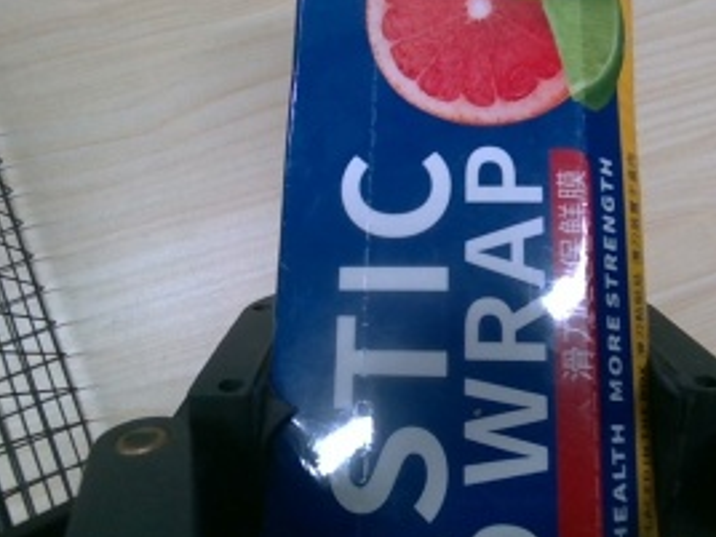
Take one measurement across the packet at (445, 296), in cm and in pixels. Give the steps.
True size ≈ 4.8 cm
Edge pixels: (279, 296), (642, 296)
Size in the image = 642 - 279 = 363 px
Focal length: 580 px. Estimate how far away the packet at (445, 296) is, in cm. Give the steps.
Distance = focal length × true size / size in the image = 580 × 4.8 / 363 = 7.7 cm
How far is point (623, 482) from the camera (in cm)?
7.1
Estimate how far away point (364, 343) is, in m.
0.074
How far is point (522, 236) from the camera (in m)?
0.076
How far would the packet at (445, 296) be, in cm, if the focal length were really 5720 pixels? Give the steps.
Distance = focal length × true size / size in the image = 5720 × 4.8 / 363 = 75.6 cm
